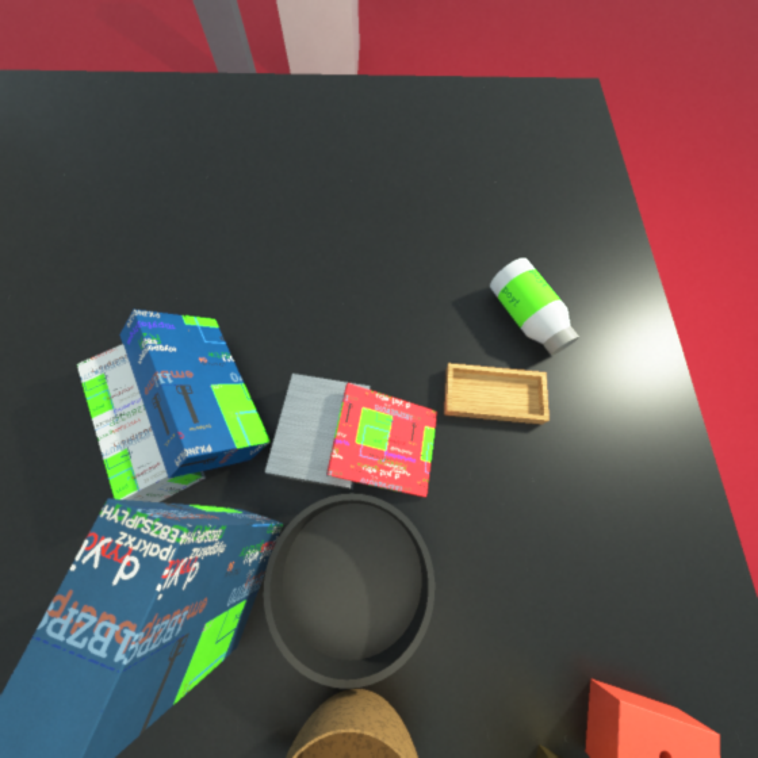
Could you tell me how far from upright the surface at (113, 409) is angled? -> About 90°
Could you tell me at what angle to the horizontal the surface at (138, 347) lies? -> About 39°
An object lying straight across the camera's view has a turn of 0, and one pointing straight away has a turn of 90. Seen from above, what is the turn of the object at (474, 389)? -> About 6°
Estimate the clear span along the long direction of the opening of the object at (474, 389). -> About 87mm
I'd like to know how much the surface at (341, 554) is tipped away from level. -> About 0°
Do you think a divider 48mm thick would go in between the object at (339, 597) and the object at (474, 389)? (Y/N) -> Y
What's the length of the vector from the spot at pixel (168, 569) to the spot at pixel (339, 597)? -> About 183mm
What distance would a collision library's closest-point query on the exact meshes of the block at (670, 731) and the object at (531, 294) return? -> About 268mm
